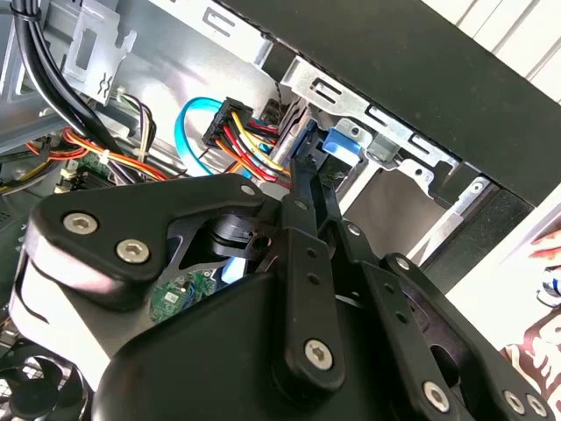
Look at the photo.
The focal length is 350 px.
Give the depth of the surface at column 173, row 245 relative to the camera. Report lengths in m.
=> Around 0.093 meters
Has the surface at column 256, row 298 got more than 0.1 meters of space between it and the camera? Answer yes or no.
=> No
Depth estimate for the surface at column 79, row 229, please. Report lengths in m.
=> Around 0.069 meters
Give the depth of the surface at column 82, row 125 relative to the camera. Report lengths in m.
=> Around 0.214 meters
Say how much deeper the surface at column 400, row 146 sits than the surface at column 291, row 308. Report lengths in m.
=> Around 0.074 meters
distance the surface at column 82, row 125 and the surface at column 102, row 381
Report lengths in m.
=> Around 0.202 meters
